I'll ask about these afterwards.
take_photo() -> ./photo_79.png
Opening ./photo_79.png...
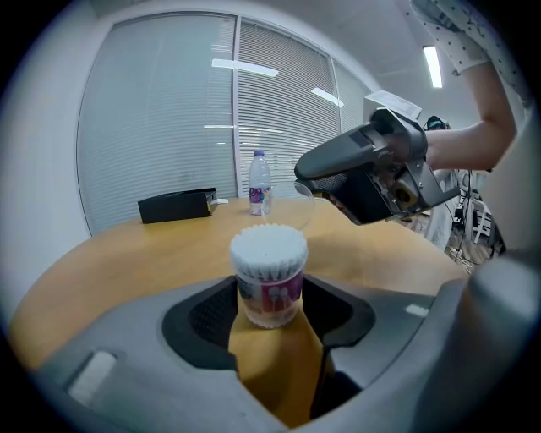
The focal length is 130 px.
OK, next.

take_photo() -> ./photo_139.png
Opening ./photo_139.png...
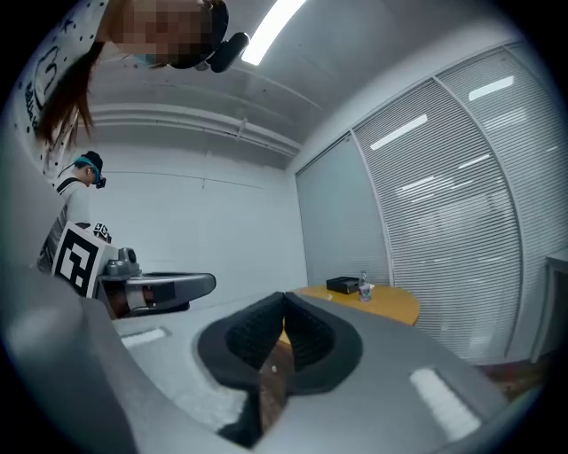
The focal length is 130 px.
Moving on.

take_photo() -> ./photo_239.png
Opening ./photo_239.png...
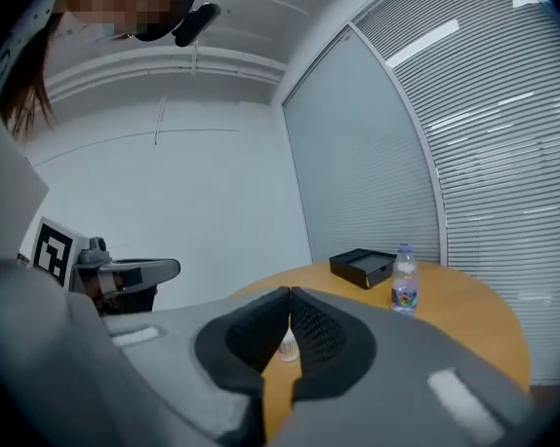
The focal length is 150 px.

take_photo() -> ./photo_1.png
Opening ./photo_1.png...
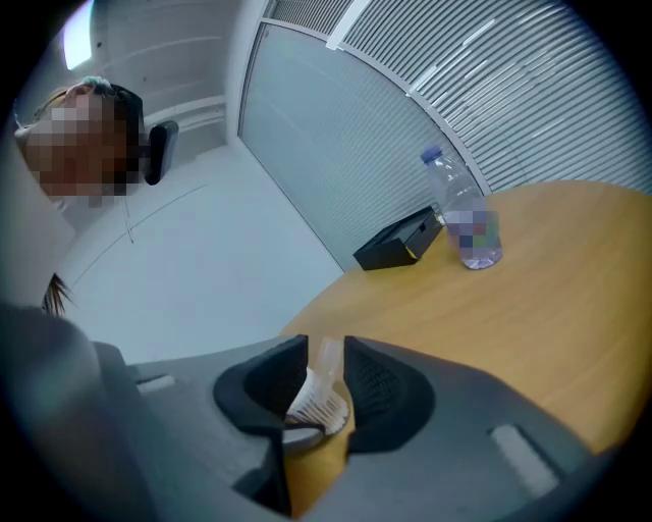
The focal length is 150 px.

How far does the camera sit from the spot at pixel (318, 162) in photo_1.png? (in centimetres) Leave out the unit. 86.4
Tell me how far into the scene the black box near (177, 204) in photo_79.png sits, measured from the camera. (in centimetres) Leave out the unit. 35.9
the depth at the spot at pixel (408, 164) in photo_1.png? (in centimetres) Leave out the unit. 55.2
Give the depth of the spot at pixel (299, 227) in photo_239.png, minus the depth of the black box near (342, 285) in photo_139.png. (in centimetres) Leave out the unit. 59.2
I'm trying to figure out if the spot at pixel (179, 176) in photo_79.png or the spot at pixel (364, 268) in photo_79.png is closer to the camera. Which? spot at pixel (364, 268) in photo_79.png
